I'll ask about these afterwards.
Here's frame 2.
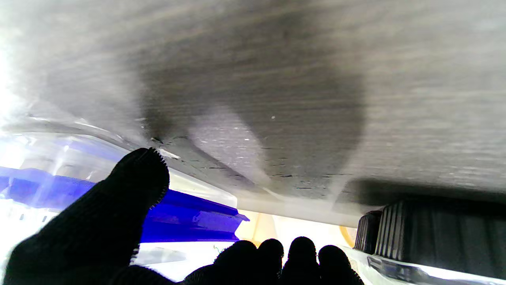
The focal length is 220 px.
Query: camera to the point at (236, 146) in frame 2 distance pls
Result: 3.2 inches
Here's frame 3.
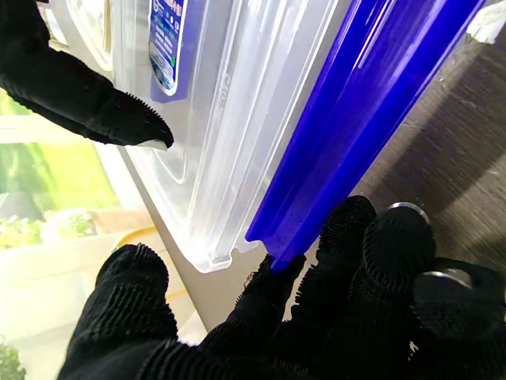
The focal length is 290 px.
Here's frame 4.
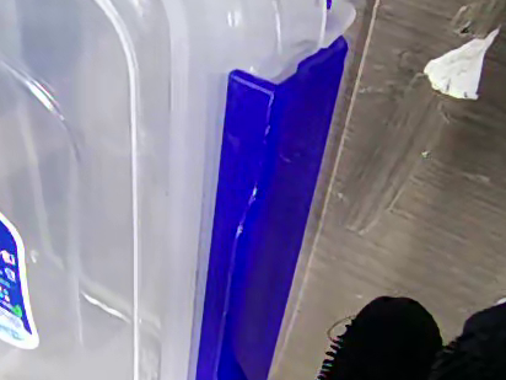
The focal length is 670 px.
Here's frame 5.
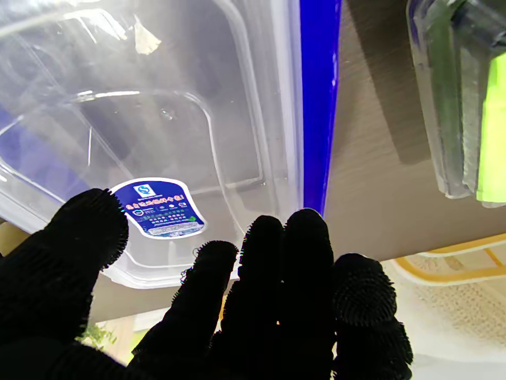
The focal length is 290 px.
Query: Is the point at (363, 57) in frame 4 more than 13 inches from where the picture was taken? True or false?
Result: false
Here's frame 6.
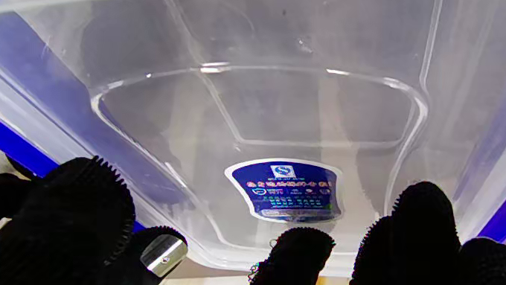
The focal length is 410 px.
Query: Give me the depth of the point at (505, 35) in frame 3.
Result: 3.3 inches
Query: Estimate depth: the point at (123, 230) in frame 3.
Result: 17.5 inches
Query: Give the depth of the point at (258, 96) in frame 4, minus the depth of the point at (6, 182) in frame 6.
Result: -3.1 inches
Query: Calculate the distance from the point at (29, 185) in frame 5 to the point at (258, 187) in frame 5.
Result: 7.2 inches
